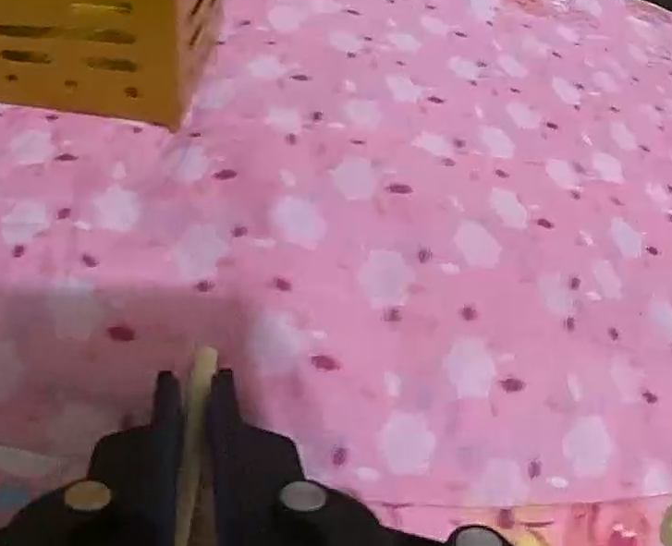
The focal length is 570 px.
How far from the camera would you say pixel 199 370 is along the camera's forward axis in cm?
12.7

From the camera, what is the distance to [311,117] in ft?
0.625

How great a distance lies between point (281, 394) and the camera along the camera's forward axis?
13.3 centimetres

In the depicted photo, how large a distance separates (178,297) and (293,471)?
66 millimetres

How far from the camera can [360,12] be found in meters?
0.239

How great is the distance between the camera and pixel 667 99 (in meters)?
0.260

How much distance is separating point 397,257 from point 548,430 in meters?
0.065

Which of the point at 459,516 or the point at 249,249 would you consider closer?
the point at 459,516

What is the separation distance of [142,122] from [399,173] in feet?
0.284

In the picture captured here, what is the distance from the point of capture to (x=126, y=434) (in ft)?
0.303

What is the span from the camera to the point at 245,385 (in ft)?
0.432

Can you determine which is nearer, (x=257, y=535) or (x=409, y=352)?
(x=257, y=535)

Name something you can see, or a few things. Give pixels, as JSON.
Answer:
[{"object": "single chopstick", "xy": [180, 518]}]

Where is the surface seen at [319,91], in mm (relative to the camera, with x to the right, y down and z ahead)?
(-4, -65, 199)

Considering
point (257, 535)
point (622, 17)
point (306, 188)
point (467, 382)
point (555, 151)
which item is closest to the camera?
point (257, 535)

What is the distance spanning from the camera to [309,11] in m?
0.232

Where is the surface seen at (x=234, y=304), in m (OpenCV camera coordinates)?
(-0.026, 0.008, 0.144)

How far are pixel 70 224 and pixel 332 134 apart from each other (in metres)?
0.090
